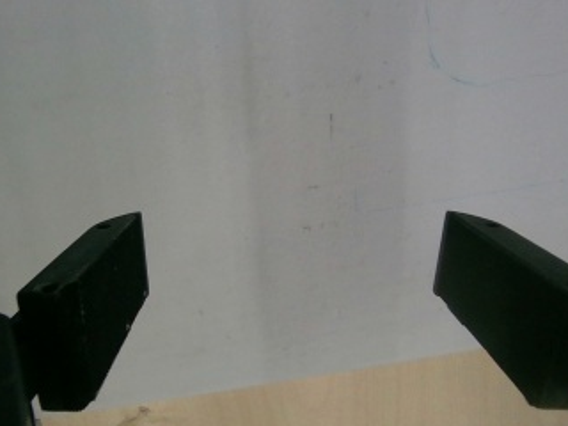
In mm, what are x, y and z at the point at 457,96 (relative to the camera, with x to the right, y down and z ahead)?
(108, -73, 249)

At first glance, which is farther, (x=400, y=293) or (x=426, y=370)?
(x=426, y=370)

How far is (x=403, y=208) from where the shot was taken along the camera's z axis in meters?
0.26

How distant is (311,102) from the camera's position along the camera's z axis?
0.770 feet

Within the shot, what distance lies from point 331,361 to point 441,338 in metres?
0.08

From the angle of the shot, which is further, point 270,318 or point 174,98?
point 270,318

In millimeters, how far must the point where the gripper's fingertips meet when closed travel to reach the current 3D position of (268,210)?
136

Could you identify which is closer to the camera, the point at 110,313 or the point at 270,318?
the point at 110,313

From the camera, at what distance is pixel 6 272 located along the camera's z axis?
0.23m

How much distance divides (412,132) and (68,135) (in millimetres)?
210

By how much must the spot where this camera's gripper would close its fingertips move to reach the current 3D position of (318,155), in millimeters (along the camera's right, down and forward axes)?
(20, -43, 131)

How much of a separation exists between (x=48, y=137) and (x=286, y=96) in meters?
0.14

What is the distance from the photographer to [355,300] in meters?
0.28

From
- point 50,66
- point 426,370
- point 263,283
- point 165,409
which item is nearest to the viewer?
point 50,66

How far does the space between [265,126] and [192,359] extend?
0.17m

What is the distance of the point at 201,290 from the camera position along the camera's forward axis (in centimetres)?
25.5

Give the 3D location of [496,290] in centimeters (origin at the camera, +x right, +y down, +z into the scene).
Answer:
(4.4, 1.6, 8.4)

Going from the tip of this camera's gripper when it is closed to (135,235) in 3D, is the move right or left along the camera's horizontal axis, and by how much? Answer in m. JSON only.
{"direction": "left", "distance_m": 0.036}

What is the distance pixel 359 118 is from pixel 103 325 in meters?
0.20

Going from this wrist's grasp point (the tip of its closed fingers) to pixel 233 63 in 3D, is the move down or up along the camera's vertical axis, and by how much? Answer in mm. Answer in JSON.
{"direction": "up", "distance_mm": 93}

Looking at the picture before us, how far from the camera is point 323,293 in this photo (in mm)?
270

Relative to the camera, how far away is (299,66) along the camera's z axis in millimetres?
228

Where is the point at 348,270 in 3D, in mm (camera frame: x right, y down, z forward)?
(44, 40, 269)

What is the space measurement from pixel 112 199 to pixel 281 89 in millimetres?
122

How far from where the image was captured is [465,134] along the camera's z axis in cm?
25.6

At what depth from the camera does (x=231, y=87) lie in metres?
0.23

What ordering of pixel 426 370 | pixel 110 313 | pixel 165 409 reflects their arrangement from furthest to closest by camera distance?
pixel 426 370 → pixel 165 409 → pixel 110 313
